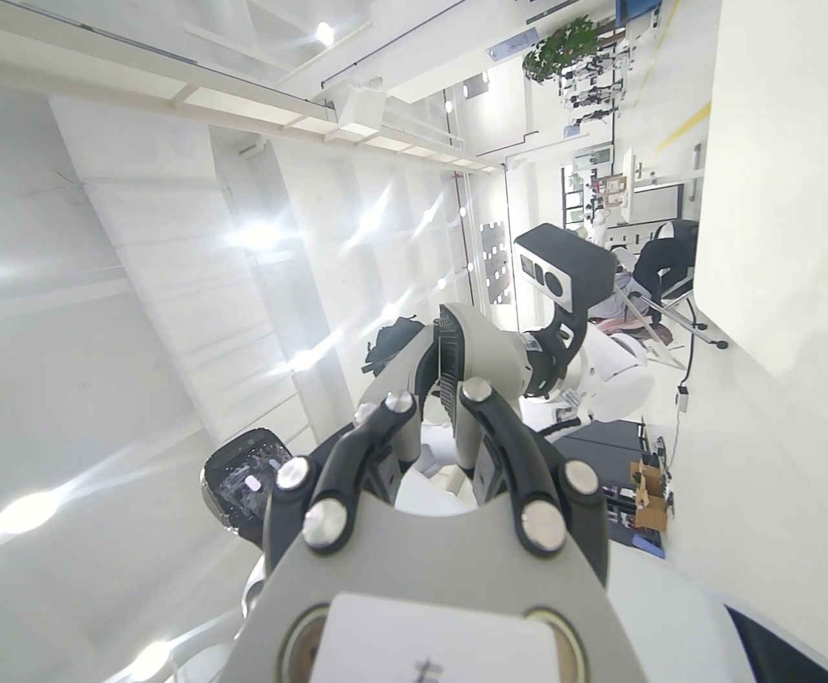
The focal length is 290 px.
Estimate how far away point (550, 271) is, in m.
0.191
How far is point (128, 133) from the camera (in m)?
3.498
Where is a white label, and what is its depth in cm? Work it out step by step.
Location: (372, 639)
Endpoints: (322, 638), (554, 638)
Apparent size = 554 - 322 = 232 px
Real size ≈ 3.6 cm
Distance = focal length · real size / apparent size = 290 · 3.6 / 232 = 4.5 cm
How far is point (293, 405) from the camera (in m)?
5.108
